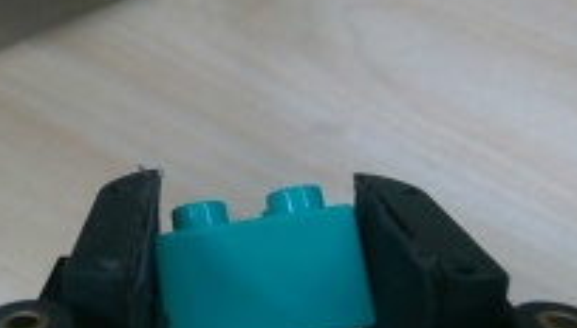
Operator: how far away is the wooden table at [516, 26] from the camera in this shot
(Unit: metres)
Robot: 0.184 m.
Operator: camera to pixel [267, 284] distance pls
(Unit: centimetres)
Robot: 8.8 cm.
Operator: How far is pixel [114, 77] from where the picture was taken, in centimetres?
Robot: 17.3 cm.
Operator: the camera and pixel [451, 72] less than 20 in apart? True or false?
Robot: True.
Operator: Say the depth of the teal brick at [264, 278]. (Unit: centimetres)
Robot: 8.8 cm.
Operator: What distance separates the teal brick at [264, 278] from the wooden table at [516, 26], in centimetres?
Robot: 13.0 cm.
